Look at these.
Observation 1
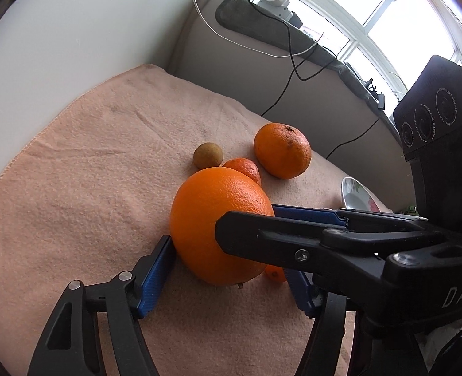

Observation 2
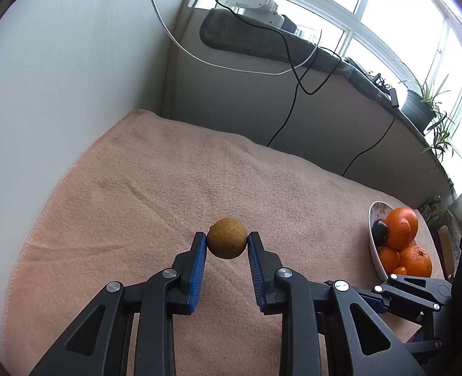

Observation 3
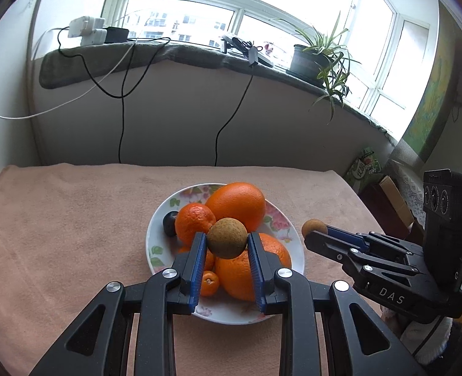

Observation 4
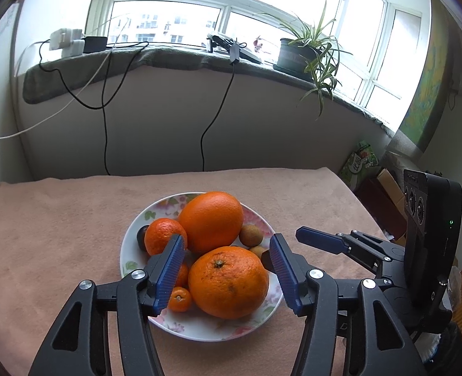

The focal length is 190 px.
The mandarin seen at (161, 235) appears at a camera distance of 14.7 cm.
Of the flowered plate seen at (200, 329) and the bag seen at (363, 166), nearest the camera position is the flowered plate.
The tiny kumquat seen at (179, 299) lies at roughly 13.4 cm from the camera.
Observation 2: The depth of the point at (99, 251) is 11.3 cm.
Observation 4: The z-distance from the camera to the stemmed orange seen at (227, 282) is 13.4 cm.
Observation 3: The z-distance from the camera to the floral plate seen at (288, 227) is 23.7 cm.
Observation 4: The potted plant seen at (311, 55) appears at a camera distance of 36.7 cm.
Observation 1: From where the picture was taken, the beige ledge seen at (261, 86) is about 39.1 cm away.
